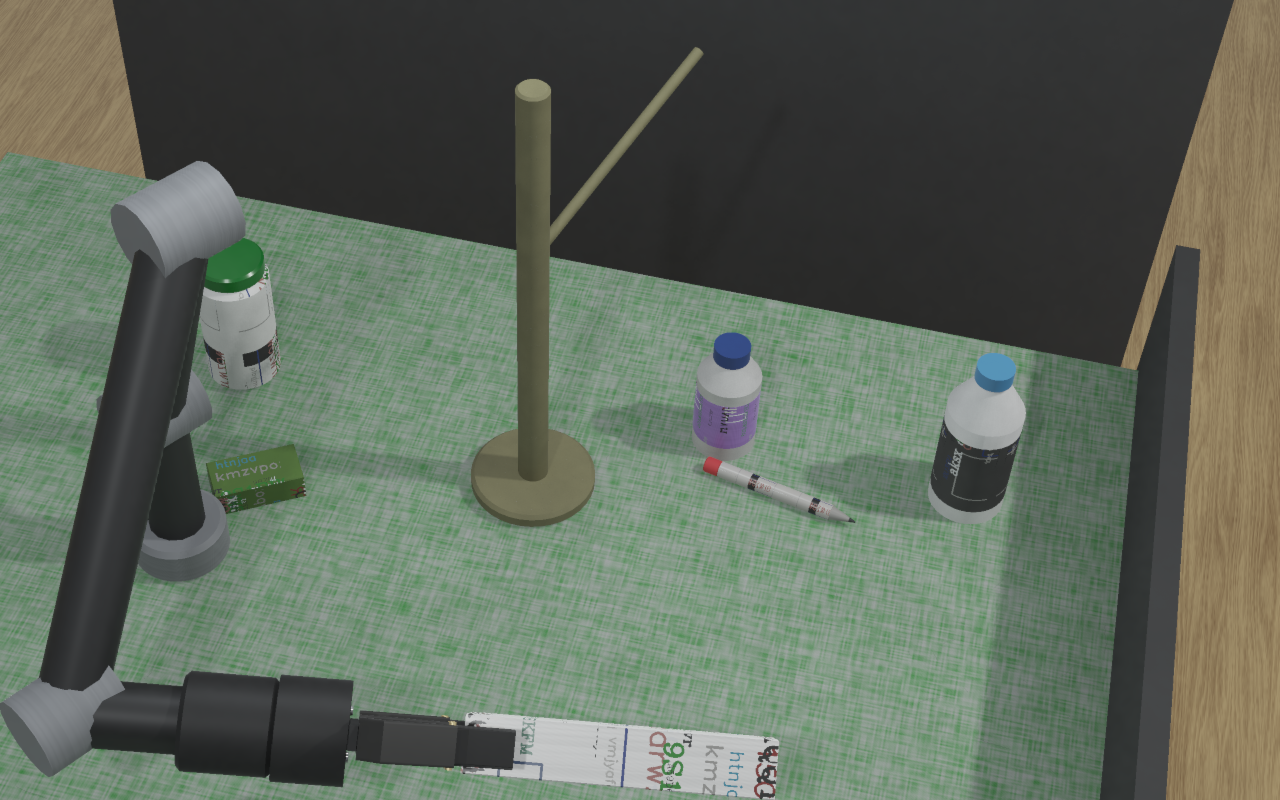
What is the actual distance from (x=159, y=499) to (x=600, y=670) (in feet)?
1.168

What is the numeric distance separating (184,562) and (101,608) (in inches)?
11.52

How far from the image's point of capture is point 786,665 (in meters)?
1.489

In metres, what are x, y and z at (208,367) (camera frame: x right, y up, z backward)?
(-0.368, 0.028, -1.669)

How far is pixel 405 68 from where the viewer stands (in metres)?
2.024

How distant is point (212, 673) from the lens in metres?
1.239

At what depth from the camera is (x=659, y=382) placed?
169.1cm

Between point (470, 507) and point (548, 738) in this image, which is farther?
point (470, 507)

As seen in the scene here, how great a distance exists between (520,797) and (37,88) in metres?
2.283

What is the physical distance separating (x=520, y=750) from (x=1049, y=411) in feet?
2.120

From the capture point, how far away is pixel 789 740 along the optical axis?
144.2 centimetres

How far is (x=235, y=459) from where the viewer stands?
157.9cm

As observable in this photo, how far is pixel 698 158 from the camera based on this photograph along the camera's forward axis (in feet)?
6.614

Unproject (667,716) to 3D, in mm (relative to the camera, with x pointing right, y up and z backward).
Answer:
(20, -235, -1453)

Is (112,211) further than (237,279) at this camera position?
No

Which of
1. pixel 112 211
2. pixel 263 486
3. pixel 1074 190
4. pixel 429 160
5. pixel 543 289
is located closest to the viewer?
pixel 112 211

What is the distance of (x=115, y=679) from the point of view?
122.0 centimetres

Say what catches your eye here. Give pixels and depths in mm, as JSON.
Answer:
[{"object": "box", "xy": [257, 478], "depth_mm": 1566}, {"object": "jar", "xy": [239, 318], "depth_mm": 1599}]
